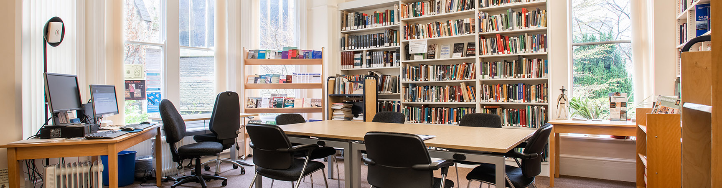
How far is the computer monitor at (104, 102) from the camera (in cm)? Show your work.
Endpoints: (99, 84), (99, 117)
Physical size ≈ 28.9 cm
Apparent size = 117 - 84 = 33 px
Focal length ≈ 380 px
Distance from the camera = focal length * physical size / apparent size = 380 * 28.9 / 33 = 332.8 cm
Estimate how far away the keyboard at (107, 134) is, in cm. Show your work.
Endpoints: (86, 135), (125, 134)
Physical size ≈ 29.0 cm
Apparent size = sqrt((125 - 86)^2 + (135 - 134)^2) = 39 px
Distance from the camera = focal length * physical size / apparent size = 380 * 29.0 / 39 = 282.6 cm
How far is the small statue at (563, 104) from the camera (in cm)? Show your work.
Endpoints: (562, 85), (562, 119)
Physical size ≈ 37.0 cm
Apparent size = 119 - 85 = 34 px
Distance from the camera = focal length * physical size / apparent size = 380 * 37.0 / 34 = 413.5 cm
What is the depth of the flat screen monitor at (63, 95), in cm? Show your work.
Endpoints: (60, 73), (60, 112)
Physical size ≈ 29.5 cm
Apparent size = 112 - 73 = 39 px
Distance from the camera = focal length * physical size / apparent size = 380 * 29.5 / 39 = 287.4 cm
